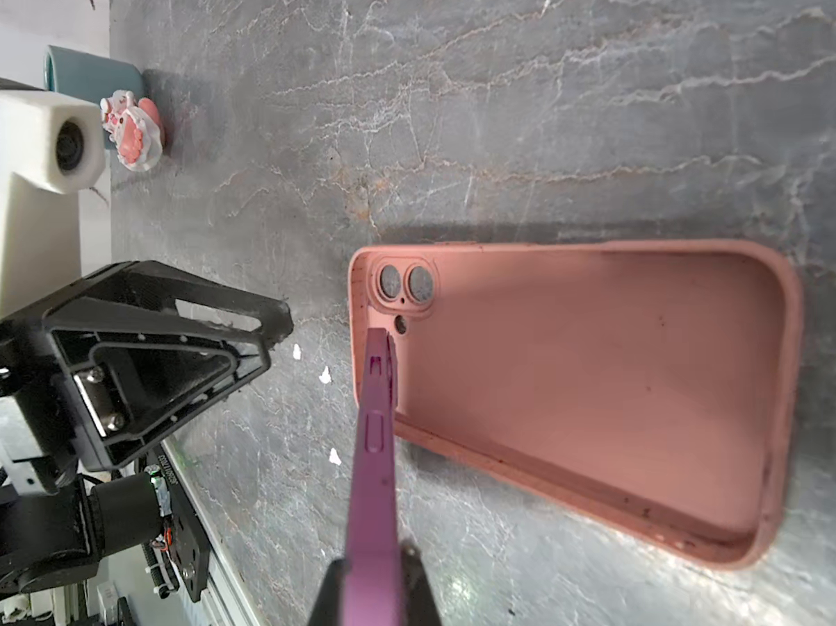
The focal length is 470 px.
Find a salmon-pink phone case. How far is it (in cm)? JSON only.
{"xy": [599, 369], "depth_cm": 13.9}
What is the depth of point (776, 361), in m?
0.108
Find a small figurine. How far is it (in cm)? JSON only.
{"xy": [130, 121], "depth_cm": 38.5}
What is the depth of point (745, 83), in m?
0.108
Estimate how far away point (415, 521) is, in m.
0.207
